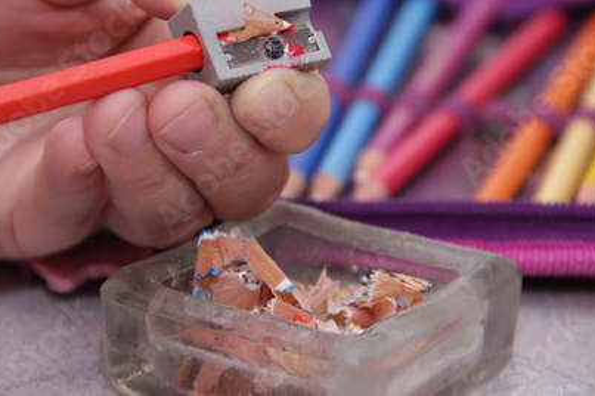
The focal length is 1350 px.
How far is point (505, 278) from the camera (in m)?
0.237
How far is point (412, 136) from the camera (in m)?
0.317
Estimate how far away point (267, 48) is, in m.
0.230
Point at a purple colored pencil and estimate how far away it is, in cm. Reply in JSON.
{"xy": [430, 80], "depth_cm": 33.0}
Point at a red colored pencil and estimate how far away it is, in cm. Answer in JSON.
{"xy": [74, 86], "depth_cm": 22.2}
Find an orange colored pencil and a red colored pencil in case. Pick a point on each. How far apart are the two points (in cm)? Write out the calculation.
Orange colored pencil: pixel (551, 107), depth ≈ 31.8 cm
Red colored pencil in case: pixel (464, 104), depth ≈ 32.0 cm
Difference in the image plane ≈ 2.0 cm
Depth difference = 32.0 - 31.8 = 0.2 cm
Distance = √(difference in the image plane² + depth difference²) = √(2.0² + 0.2²) = 2.0 cm
